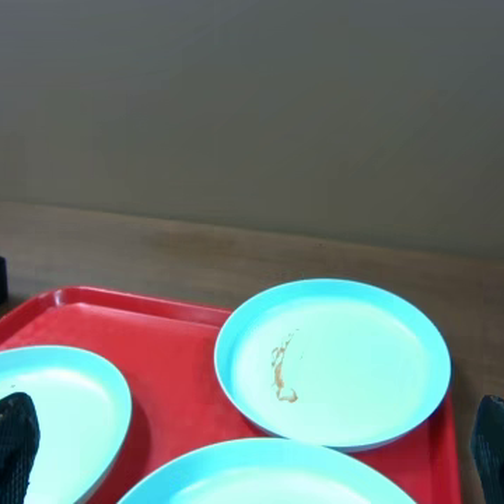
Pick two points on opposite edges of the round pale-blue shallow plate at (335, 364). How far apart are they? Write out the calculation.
True size ≈ 18.4 cm
Opposite edges: (218, 338), (447, 386)
Size in the image = √((447 - 218)² + (386 - 338)²) = 234 px
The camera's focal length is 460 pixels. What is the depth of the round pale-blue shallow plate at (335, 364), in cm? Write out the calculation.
Depth = focal length × true size / size in the image = 460 × 18.4 / 234 = 36.2 cm
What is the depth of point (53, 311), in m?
0.476
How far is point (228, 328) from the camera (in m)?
0.402
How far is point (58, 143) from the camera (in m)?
0.734
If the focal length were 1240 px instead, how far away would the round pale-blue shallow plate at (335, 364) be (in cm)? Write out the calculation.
Depth = focal length × true size / size in the image = 1240 × 18.4 / 234 = 97.5 cm
